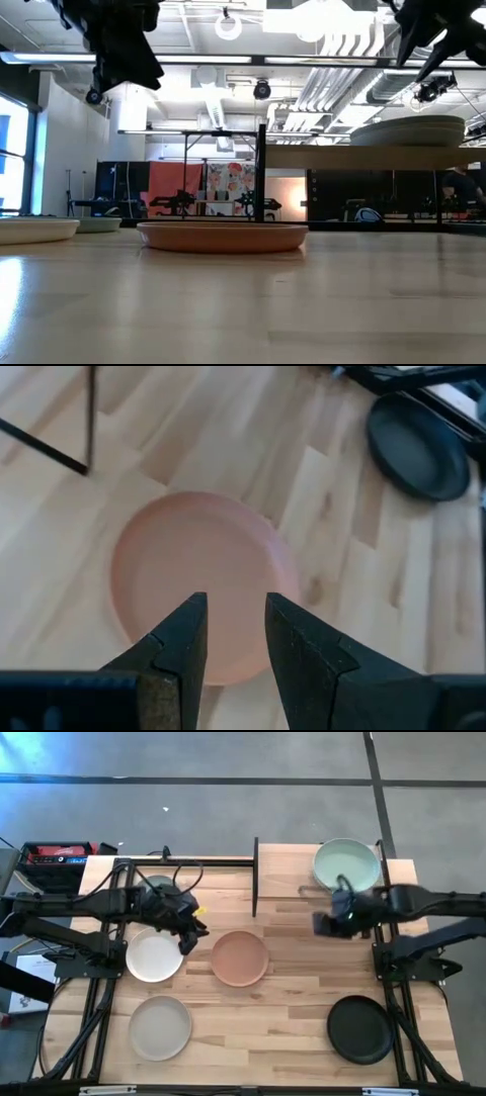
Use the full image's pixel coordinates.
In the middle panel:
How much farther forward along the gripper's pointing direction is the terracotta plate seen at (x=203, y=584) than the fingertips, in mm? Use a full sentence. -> The fingertips would draw level with the terracotta plate seen at (x=203, y=584) after a forward move of 197 millimeters.
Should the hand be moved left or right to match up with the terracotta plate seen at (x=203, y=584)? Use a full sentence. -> To center on the terracotta plate seen at (x=203, y=584), the arm must translate left.
